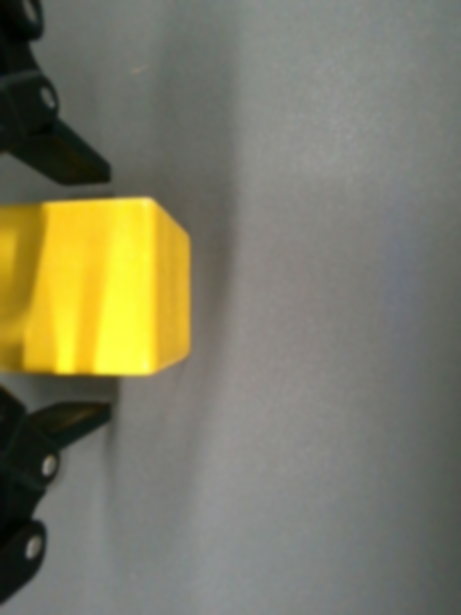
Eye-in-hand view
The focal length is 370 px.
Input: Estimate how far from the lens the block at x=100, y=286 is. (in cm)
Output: 10.1 centimeters
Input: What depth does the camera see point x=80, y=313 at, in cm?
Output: 10.1 centimeters
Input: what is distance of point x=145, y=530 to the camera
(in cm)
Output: 15.3 centimeters
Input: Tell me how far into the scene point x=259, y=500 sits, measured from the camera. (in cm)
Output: 14.9 centimeters
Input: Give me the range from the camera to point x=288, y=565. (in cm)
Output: 14.9 centimeters
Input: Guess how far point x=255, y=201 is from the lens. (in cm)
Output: 14.8 centimeters
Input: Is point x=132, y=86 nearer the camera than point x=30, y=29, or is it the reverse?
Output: Point x=30, y=29
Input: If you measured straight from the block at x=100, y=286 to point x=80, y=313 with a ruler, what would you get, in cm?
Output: 0.9 centimeters
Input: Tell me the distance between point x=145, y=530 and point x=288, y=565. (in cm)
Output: 6.0 centimeters
